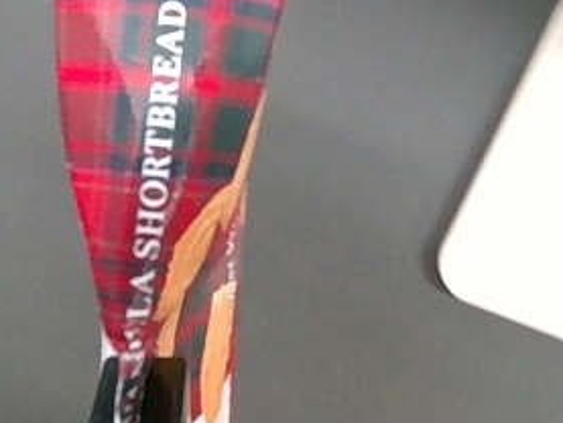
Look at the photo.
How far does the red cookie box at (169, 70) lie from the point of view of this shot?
127 millimeters
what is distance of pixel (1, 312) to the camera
603 millimeters
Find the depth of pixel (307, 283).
641 millimeters
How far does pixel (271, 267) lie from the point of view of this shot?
631 millimeters
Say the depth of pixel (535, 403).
710 millimeters
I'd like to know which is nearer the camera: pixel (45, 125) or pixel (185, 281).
pixel (185, 281)
